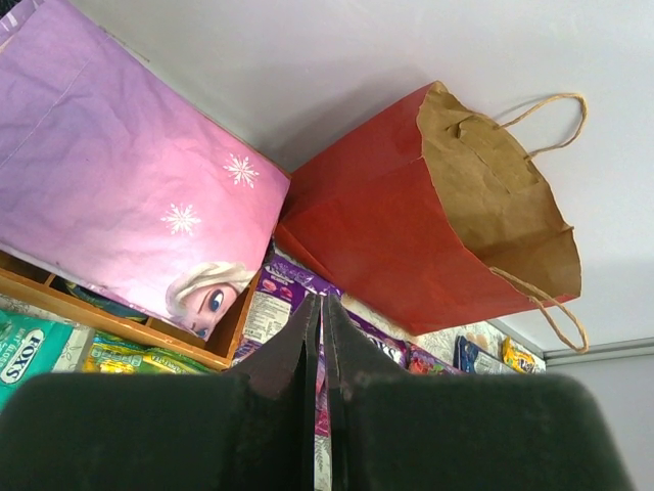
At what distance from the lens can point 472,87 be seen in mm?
440

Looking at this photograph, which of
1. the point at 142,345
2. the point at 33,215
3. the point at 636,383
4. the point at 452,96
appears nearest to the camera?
the point at 33,215

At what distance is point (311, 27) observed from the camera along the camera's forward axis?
418mm

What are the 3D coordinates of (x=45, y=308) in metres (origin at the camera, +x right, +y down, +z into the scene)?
(-0.247, 0.050, 0.342)

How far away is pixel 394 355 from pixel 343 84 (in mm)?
376

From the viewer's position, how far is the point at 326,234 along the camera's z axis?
1.494ft

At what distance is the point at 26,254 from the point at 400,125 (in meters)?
0.337

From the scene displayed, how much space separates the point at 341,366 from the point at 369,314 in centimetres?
53.5

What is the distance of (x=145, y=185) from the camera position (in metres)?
0.354

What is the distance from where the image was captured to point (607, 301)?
746mm

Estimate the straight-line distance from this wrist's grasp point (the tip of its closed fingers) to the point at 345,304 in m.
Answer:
0.439

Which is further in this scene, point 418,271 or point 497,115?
point 497,115

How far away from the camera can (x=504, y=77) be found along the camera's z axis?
0.424 meters

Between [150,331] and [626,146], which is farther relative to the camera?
[626,146]

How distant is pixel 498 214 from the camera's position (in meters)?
0.570

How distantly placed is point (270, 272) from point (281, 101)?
217mm

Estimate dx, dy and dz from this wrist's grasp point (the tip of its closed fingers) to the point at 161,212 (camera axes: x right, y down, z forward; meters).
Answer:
(-0.146, -0.054, 0.206)

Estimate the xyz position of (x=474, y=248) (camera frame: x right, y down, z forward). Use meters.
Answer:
(0.229, -0.005, 0.625)

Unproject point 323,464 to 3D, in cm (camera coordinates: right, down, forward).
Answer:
(-0.7, 25.4, 47.1)

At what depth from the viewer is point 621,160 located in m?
0.482

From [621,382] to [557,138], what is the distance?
26.25 inches

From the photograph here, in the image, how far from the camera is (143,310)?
1.105 feet

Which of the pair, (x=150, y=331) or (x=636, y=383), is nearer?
(x=150, y=331)

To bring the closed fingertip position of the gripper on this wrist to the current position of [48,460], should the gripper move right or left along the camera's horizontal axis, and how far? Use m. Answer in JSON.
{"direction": "left", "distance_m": 0.018}

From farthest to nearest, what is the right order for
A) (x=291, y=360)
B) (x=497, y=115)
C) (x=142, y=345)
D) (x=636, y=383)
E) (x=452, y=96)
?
(x=636, y=383) > (x=497, y=115) > (x=452, y=96) > (x=142, y=345) > (x=291, y=360)

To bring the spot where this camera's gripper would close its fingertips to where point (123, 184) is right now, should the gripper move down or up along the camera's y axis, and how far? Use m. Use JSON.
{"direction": "up", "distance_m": 0.076}

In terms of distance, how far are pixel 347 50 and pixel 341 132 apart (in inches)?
4.52
